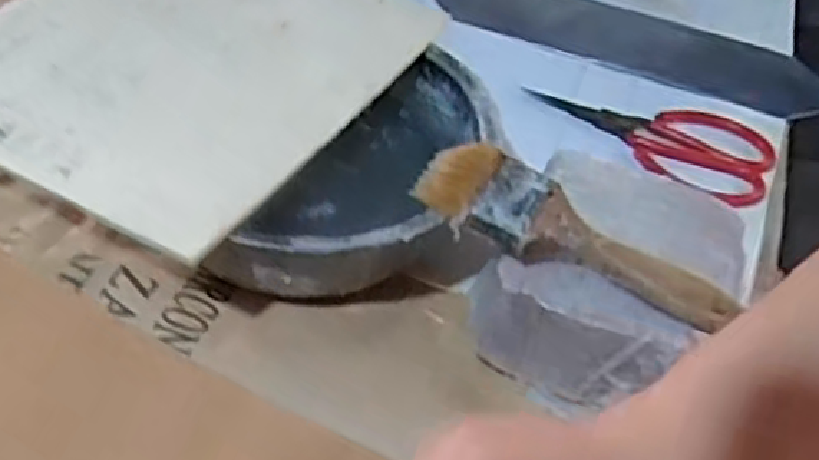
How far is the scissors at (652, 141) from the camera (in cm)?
66.5
